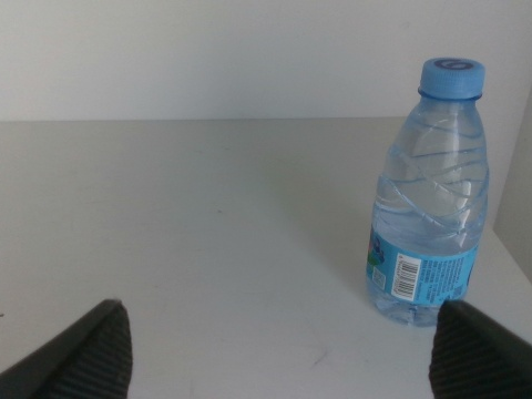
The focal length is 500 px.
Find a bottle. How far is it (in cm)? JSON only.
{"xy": [431, 184], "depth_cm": 27.1}
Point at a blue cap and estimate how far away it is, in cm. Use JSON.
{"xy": [451, 75], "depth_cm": 24.7}
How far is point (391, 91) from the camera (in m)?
0.615
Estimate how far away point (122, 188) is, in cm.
49.3
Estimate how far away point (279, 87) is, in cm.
60.9
